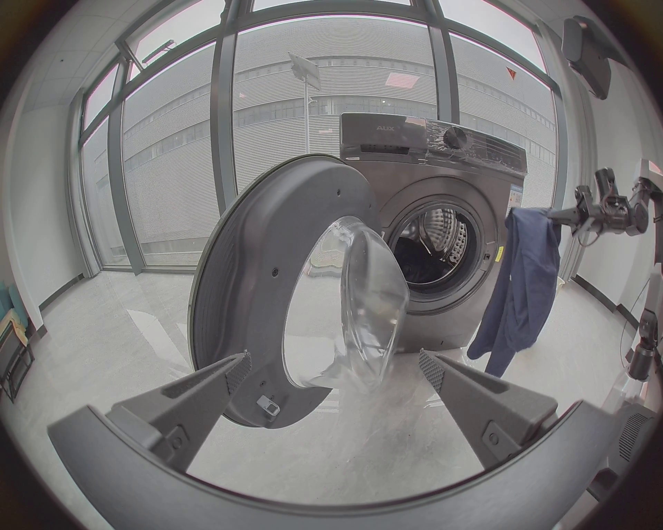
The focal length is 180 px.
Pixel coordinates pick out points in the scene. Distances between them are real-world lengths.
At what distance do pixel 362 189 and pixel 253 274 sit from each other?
8.77 inches

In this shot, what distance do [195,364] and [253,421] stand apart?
0.333 ft

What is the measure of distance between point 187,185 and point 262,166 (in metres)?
0.637

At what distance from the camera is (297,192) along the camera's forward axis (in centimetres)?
15.1

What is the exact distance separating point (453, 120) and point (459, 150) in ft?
2.671

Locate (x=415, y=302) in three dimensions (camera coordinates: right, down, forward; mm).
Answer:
(286, 128, 569)

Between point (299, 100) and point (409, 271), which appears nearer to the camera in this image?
point (409, 271)

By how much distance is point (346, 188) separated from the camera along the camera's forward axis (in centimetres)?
22.8

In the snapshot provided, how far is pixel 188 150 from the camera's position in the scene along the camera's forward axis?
958mm

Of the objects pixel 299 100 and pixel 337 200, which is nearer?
pixel 337 200

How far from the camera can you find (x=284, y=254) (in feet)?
0.505

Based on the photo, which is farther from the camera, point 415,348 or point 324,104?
point 324,104

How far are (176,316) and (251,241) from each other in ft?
4.041

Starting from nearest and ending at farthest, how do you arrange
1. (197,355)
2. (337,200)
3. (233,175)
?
(197,355) < (337,200) < (233,175)

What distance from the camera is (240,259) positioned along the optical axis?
128 millimetres

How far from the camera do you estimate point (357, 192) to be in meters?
0.261

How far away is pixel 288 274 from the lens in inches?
6.49

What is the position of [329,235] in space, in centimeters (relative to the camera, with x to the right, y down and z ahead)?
(-0.2, -3.4, 21.3)

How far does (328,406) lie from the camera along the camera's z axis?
1.676ft

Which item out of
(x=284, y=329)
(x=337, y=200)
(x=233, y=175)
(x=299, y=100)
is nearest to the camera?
(x=284, y=329)

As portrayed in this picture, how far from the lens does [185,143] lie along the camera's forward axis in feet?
3.065

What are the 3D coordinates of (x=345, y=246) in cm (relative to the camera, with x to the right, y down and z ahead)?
(1.8, -2.3, 22.2)

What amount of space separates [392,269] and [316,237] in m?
0.191
